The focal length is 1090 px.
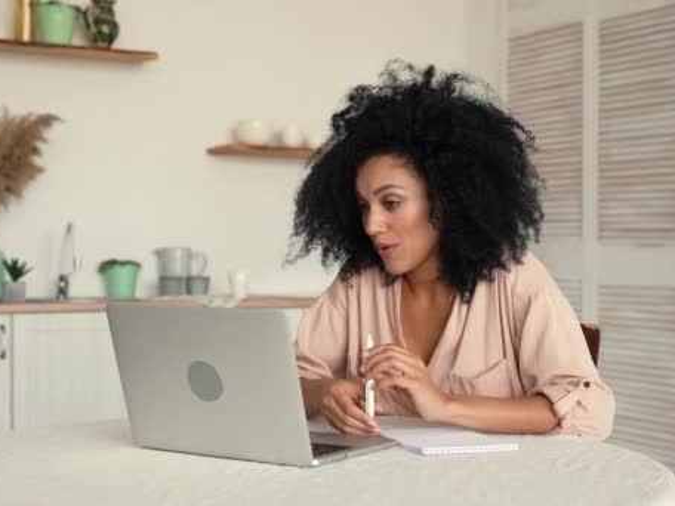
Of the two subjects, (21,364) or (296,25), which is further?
(296,25)

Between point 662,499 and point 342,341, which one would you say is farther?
point 342,341

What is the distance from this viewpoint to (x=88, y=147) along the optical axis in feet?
13.5

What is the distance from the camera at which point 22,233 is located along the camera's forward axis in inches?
157

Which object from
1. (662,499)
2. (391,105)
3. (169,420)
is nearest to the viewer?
(662,499)

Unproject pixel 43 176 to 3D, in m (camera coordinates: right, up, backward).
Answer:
(-1.08, 0.28, -4.04)

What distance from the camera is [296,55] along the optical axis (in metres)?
4.53

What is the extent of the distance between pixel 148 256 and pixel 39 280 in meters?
0.43

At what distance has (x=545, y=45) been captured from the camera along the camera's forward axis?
4349mm

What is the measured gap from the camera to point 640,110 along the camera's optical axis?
392 cm

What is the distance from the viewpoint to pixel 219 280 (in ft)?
14.3

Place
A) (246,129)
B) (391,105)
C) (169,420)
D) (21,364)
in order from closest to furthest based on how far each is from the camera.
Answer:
1. (169,420)
2. (391,105)
3. (21,364)
4. (246,129)

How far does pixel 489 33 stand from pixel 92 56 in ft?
5.53

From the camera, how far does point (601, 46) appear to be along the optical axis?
408 cm

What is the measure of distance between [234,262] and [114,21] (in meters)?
1.04

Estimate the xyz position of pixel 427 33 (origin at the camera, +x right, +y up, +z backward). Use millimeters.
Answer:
(393, 965, -4791)

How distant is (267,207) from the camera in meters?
4.45

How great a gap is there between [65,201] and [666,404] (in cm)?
229

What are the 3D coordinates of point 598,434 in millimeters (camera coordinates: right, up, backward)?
(451, -313, -1880)

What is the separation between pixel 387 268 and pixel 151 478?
2.61 ft

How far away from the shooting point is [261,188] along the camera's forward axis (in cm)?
444

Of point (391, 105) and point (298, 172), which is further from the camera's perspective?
point (298, 172)

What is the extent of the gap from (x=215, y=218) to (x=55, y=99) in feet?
2.49
